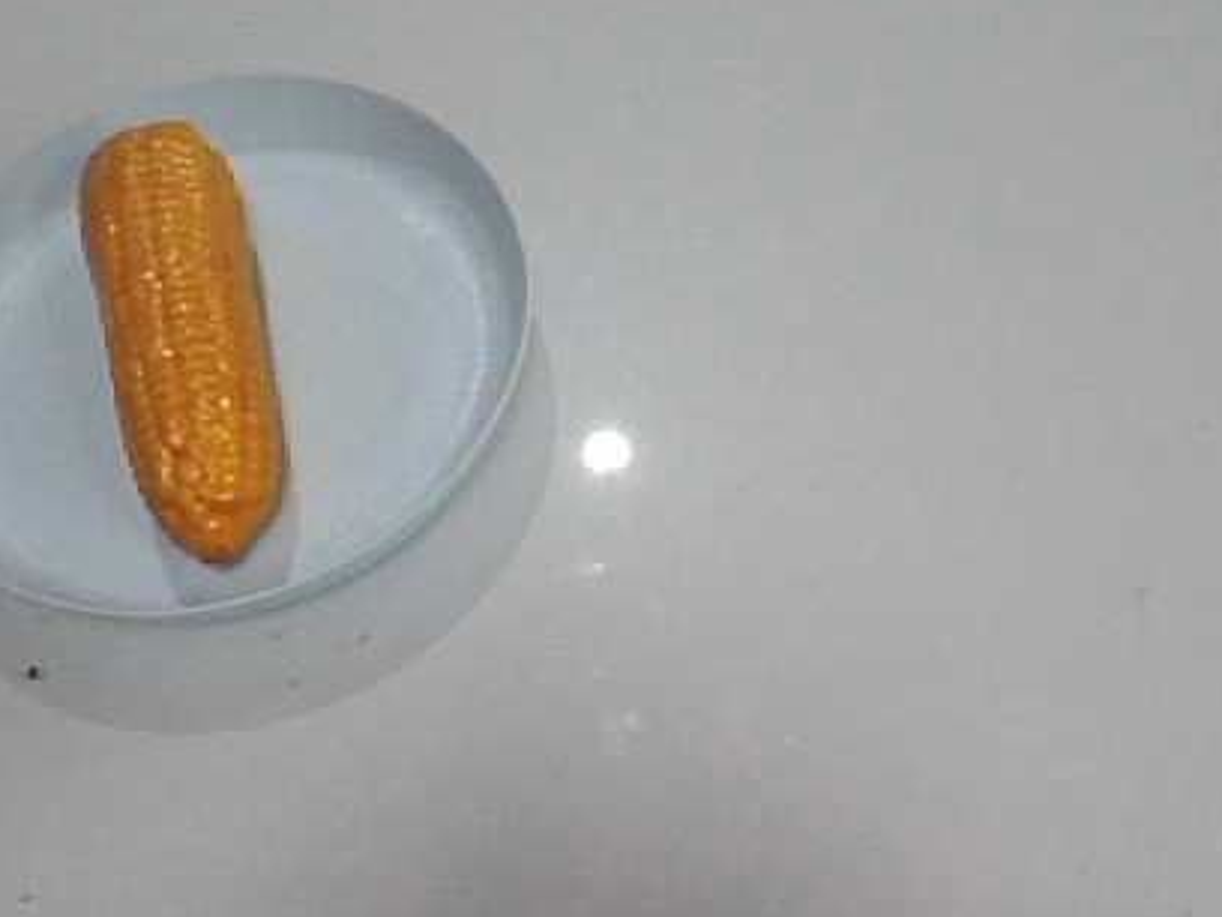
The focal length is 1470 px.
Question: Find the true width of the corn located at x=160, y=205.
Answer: About 0.043 meters.

